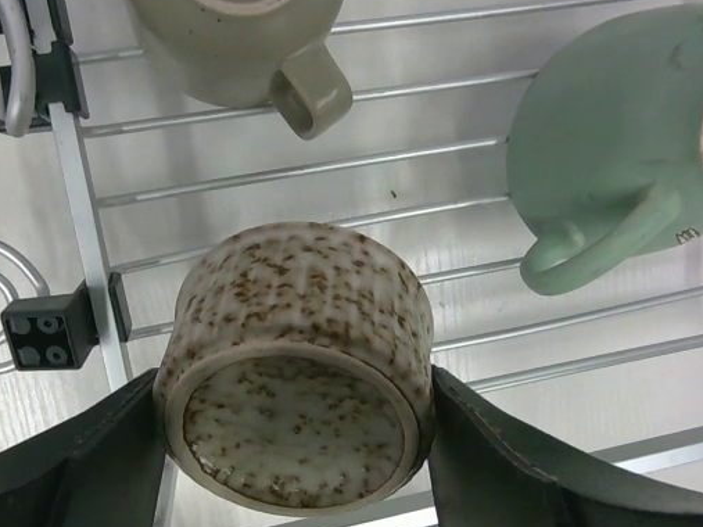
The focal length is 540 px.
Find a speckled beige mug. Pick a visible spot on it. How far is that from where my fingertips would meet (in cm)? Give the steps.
Where the fingertips would meet: pixel (294, 382), depth: about 14.9 cm
Speckled beige mug: pixel (294, 380), depth: about 11.6 cm
Ahead = object depth - fingertip depth = 11.6 - 14.9 = -3.3 cm
Right of the fingertips: about 0.0 cm
Down from the fingertips: about -0.5 cm
Distance = sqrt(ahead^2 + right^2 + down^2) = sqrt((-3.3)^2 + 0.0^2 + (-0.5)^2) = 3.3 cm
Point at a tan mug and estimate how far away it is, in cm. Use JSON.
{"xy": [239, 42], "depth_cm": 13.7}
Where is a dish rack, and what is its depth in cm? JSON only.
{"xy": [402, 513], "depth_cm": 16.7}
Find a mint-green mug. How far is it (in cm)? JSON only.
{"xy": [619, 146], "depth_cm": 16.3}
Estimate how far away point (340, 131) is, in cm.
23.6
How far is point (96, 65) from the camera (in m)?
0.22
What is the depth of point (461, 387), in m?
0.13
